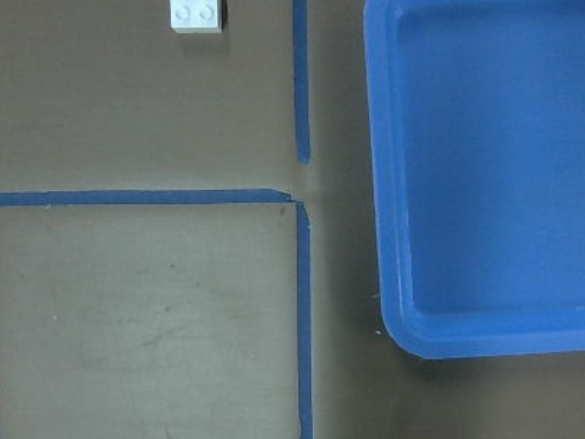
[request] Depth of the point at x=306, y=44 from the viewer? Give it in inches. Return JSON.
[reply] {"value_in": 18.7}
[request] Depth of the point at x=400, y=364 from the viewer? Give it in inches. Return JSON.
[reply] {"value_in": 19.3}
[request] Depth of the point at x=569, y=339 from the viewer? Give it in inches. Return JSON.
[reply] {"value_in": 17.9}
[request] Depth of the point at x=427, y=415 from the viewer? Give it in inches. Return JSON.
[reply] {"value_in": 19.4}
